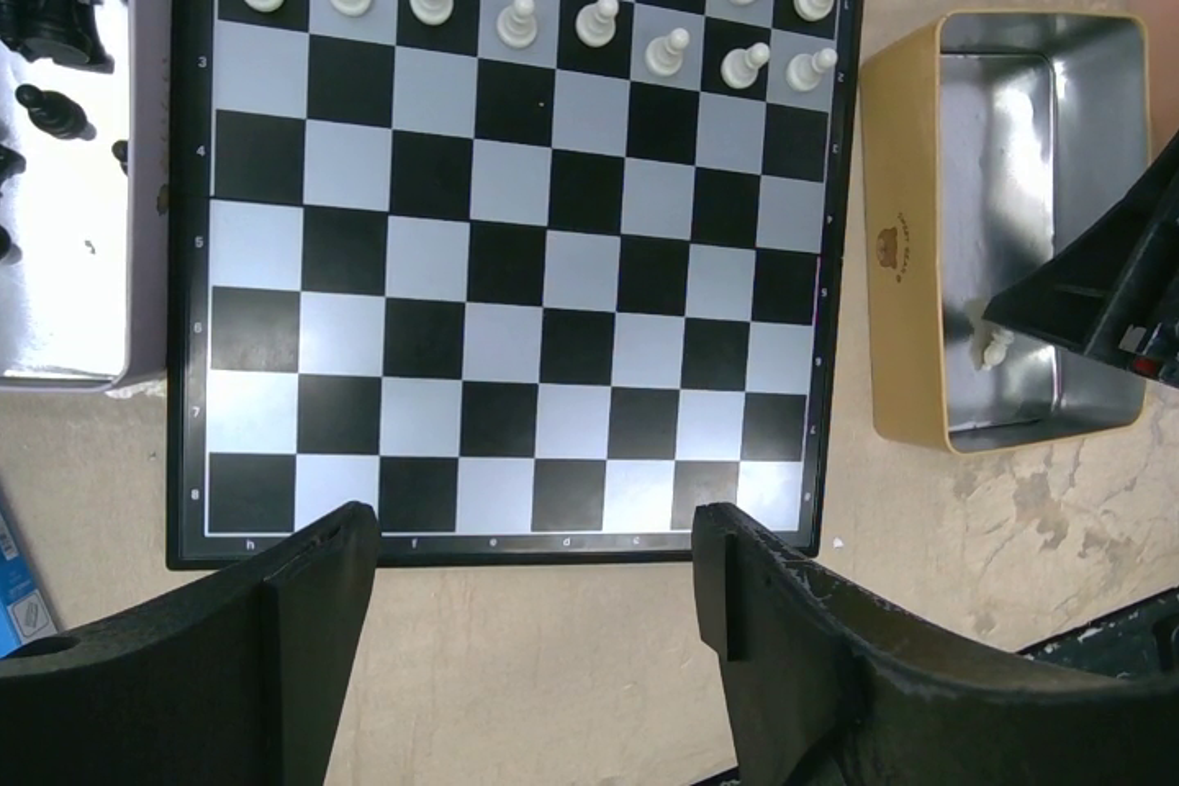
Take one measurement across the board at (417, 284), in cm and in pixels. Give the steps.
Physical size ≈ 27.6 cm
Edges: (176, 284), (837, 284)
Size in the image = 837 − 176 = 661 px
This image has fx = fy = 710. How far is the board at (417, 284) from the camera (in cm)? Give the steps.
Depth = focal length × physical size / size in the image = 710 × 27.6 / 661 = 29.6 cm
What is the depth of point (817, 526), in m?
0.333
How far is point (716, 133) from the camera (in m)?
0.303
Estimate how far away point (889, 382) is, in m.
0.334
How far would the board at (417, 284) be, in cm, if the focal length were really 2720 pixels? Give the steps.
Depth = focal length × physical size / size in the image = 2720 × 27.6 / 661 = 113.6 cm
